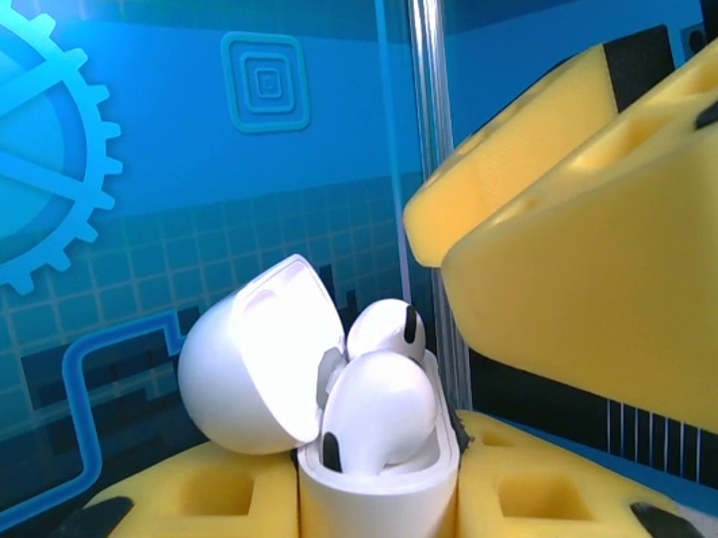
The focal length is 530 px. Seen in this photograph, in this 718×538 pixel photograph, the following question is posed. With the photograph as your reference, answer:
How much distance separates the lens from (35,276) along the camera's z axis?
49.0 centimetres

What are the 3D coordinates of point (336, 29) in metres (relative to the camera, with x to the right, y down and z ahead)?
(-0.031, -0.322, 0.694)

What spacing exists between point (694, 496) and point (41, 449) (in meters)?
0.724

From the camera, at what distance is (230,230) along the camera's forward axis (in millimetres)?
619

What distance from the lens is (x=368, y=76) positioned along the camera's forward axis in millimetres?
737

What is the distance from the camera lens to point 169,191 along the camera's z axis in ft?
1.862

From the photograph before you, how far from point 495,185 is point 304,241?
58.0cm

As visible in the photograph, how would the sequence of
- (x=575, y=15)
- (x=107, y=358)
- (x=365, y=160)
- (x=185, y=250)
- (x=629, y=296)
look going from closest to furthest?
(x=629, y=296), (x=107, y=358), (x=185, y=250), (x=575, y=15), (x=365, y=160)

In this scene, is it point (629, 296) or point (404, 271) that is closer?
point (629, 296)

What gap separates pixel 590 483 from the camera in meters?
0.064

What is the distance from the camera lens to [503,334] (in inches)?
2.90

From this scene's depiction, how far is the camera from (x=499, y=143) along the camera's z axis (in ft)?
0.388

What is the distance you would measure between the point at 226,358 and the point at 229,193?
57.7cm

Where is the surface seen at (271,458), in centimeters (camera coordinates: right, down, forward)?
(-1.2, 2.5, 7.1)

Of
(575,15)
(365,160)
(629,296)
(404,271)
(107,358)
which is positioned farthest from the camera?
(404,271)

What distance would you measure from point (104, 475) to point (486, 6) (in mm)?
742

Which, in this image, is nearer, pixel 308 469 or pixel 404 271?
pixel 308 469

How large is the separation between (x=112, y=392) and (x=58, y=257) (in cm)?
14.8

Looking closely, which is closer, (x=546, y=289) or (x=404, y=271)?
(x=546, y=289)

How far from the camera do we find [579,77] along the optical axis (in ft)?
0.383

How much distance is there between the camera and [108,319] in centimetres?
53.7

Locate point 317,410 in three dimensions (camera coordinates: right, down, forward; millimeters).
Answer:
(-5, 18, 70)

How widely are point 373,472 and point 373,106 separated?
733mm
